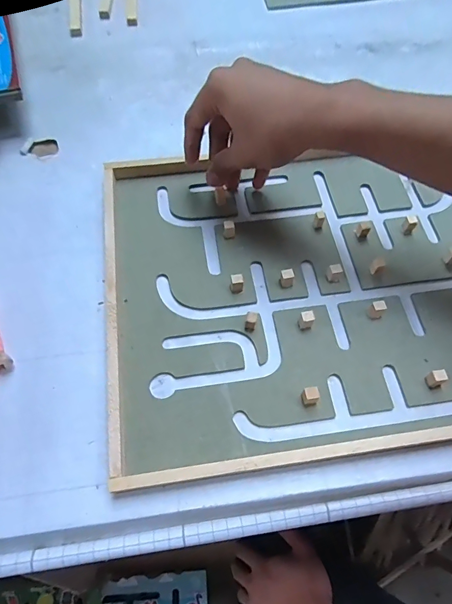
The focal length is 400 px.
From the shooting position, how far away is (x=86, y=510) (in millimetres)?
247

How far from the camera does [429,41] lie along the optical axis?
52.8 centimetres

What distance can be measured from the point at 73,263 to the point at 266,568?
395mm

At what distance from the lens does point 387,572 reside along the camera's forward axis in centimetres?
84.1

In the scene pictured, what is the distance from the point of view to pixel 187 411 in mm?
283

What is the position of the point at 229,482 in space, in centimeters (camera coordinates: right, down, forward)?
(0.2, 12.4, 25.6)

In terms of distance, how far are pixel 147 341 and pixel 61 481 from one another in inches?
4.60

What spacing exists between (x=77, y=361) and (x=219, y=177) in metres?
0.198

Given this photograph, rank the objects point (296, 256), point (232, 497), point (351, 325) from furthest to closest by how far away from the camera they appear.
point (296, 256), point (351, 325), point (232, 497)

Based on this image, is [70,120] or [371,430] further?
[70,120]

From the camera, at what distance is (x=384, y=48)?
525 mm

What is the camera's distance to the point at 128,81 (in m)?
0.490

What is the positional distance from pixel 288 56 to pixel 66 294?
0.398 m

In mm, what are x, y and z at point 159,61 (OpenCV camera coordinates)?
(-80, -286, 514)

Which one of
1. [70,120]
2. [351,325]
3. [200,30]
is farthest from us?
[200,30]

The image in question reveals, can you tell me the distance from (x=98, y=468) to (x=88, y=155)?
308mm

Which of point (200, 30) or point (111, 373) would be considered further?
point (200, 30)

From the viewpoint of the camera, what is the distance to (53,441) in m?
0.275

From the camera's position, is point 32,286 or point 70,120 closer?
point 32,286

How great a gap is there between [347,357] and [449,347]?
81 millimetres

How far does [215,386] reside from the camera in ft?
0.952

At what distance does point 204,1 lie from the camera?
585 mm

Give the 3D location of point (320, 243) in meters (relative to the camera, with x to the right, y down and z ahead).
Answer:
(0.086, -0.051, 0.365)
